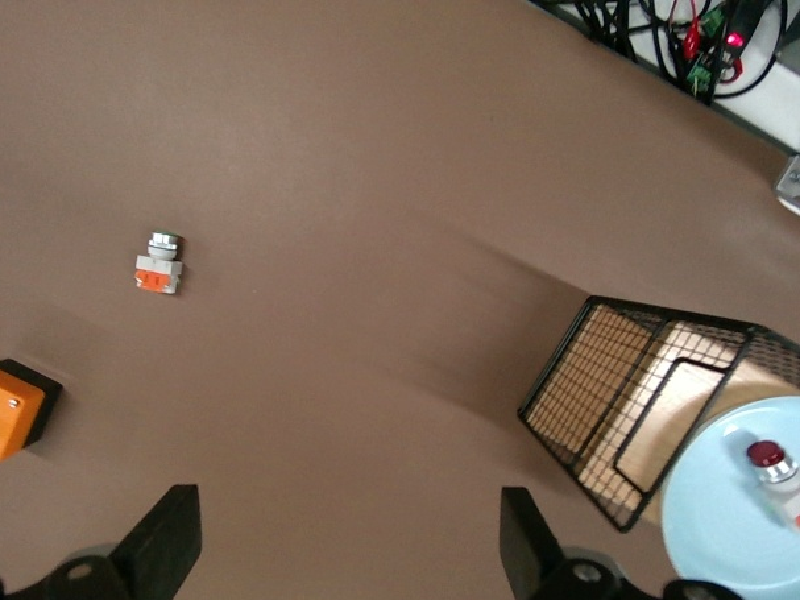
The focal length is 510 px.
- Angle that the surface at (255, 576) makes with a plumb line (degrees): 90 deg
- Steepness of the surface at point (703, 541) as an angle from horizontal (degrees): 10 deg
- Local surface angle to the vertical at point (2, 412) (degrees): 88 deg
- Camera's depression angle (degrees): 85 deg
